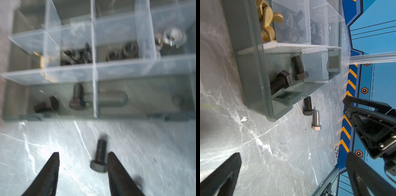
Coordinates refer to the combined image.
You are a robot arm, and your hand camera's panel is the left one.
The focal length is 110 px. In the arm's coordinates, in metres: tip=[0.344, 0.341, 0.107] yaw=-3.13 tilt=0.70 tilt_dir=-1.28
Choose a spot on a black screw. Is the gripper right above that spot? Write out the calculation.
Black screw: pixel (99, 156)
Going straight down, the gripper lands at: (94, 139)
Error right in the image ≈ 0.008 m
Error up in the image ≈ -0.019 m
Image right, in the arm's axes = (cos(yaw), sin(yaw)) = (cos(-3.13), sin(-3.13)) = (-1.000, -0.012)
Image up, in the arm's axes = (-sin(yaw), cos(yaw)) = (0.012, -1.000)
Move = error right × image right + error up × image up = 0.008 × (-1.000, -0.012) + (-0.019) × (0.012, -1.000) = (-0.008, 0.019) m
New position = tip + move = (0.344, 0.341) + (-0.008, 0.019) = (0.336, 0.360) m
Length of the move = √((-0.008)² + 0.019²) = 0.021 m
Lined up (within 0.02 m)? 0.021 ≥ 0.02, so no
